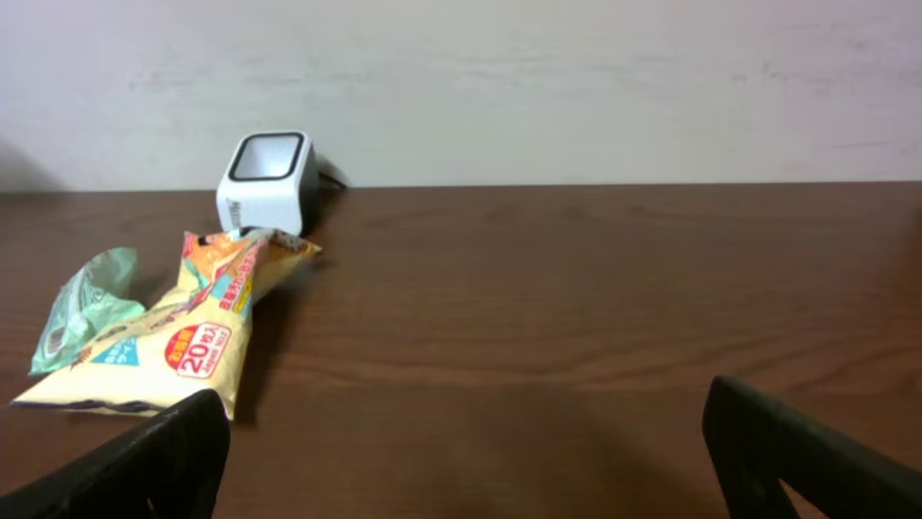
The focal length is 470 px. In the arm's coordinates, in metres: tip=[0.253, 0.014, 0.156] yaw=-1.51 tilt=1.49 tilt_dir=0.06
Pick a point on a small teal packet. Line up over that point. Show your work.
Small teal packet: at (91, 307)
Where the gripper would land: below the picture
Gap right in the picture ≈ -0.278 m
Gap up in the picture ≈ 0.215 m
Picture right, in the arm's axes = (cos(yaw), sin(yaw)) = (cos(-1.51), sin(-1.51)) = (0.061, -0.998)
Picture up, in the arm's axes = (-sin(yaw), cos(yaw)) = (0.998, 0.061)
Move = gap right × picture right + gap up × picture up = -0.278 × (0.061, -0.998) + 0.215 × (0.998, 0.061) = (0.198, 0.291) m
Goal = tip + move = (0.253, 0.014) + (0.198, 0.291) = (0.451, 0.305) m
Length of the move = √(0.198² + 0.291²) = 0.352 m
Lined up already (within 0.02 m)? 0.352 ≥ 0.02, so no
